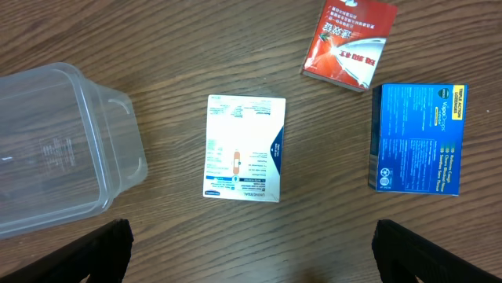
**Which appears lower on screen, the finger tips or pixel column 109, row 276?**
pixel column 109, row 276

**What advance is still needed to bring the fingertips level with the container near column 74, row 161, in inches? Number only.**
8.1

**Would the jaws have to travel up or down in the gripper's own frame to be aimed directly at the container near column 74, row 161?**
down

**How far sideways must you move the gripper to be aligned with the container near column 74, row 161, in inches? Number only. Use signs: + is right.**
-8.8

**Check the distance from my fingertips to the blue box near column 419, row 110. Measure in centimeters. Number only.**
24.6

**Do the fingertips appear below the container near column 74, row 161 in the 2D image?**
yes

